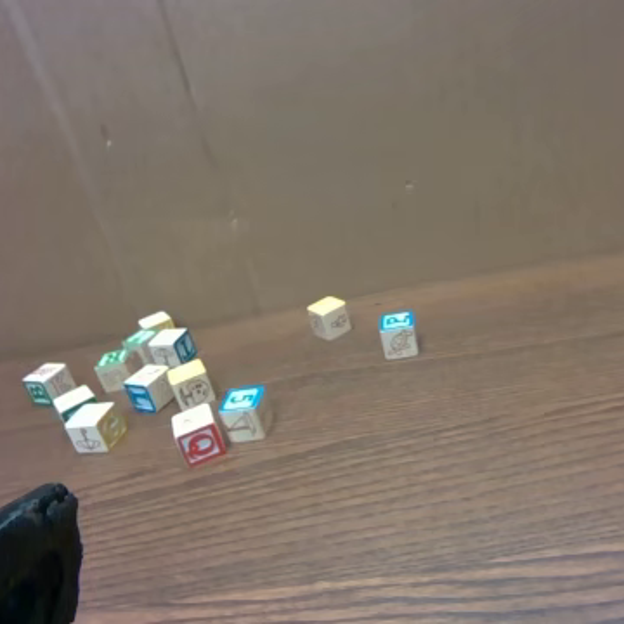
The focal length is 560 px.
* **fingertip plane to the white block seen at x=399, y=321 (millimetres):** 363
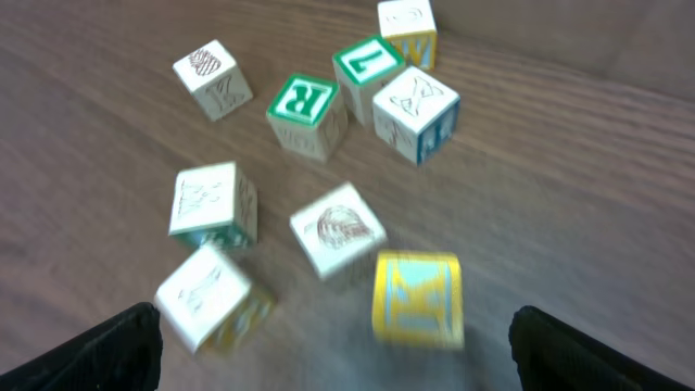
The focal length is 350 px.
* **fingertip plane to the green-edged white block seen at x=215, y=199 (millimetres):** 66
